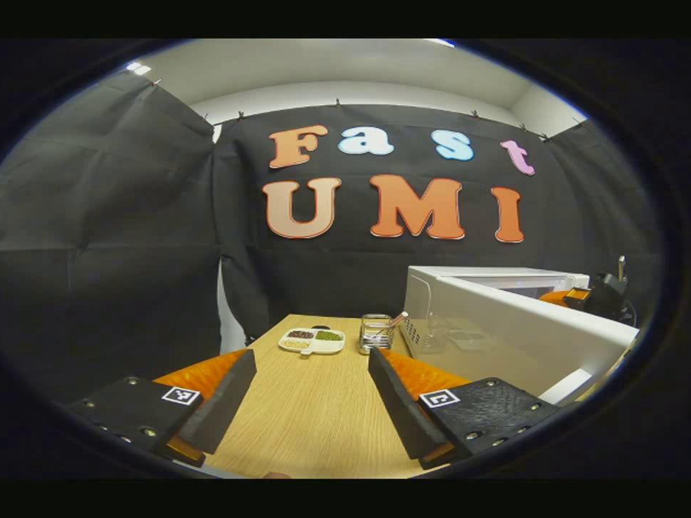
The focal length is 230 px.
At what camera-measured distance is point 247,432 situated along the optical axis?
205 millimetres

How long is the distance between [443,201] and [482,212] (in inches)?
7.66

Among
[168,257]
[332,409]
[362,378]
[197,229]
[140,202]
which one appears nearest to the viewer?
[332,409]

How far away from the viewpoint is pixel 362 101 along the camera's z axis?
97.4 centimetres

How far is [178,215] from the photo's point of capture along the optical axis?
2.302 feet

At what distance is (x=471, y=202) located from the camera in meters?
0.837

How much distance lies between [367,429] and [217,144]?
1.395 meters

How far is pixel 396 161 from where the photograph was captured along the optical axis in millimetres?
864

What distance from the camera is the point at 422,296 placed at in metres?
0.476

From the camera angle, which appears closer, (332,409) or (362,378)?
(332,409)

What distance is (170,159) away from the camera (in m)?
0.631

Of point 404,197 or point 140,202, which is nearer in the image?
point 140,202

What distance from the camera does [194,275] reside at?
30.52 inches

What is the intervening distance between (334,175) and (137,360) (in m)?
1.066

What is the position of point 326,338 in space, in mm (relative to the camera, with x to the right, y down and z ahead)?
(-46, 241, 581)

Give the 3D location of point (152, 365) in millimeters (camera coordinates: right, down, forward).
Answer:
(-624, 410, 483)

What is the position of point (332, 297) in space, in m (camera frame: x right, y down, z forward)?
(-0.048, 0.174, 0.904)

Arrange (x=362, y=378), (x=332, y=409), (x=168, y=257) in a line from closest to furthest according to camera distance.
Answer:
1. (x=332, y=409)
2. (x=362, y=378)
3. (x=168, y=257)

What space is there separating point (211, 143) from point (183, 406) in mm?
1317

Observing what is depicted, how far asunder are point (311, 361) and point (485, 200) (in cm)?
94.7

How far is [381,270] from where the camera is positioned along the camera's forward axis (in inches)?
34.67

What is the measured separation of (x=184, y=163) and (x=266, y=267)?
2.125 feet

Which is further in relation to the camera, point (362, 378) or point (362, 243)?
point (362, 243)
